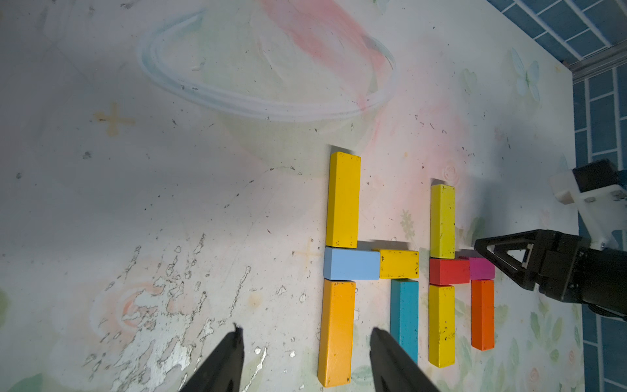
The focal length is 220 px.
**Question:** if the hand moves 6.9 centimetres straight ahead, does it still fall short of the teal block at (403, 298)
a. Yes
b. No
**Answer:** a

**Question:** How far away does the yellow block at (343, 213) sit from the point where this was shot?
a. 21.9 centimetres
b. 10.5 centimetres
c. 5.0 centimetres
**Answer:** a

**Question:** am I lined up on the yellow block at (343, 213) to within 2 centimetres
a. No
b. Yes
**Answer:** a

**Question:** If the hand keeps moving straight where it points, how far until the fingertips are level with the yellow-green block at (441, 293)?
a. 13.5 centimetres
b. 20.8 centimetres
**Answer:** a

**Question:** What lateral correction lines the TCP up with the teal block at (403, 298)?
a. left 10.8 centimetres
b. right 10.8 centimetres
**Answer:** b

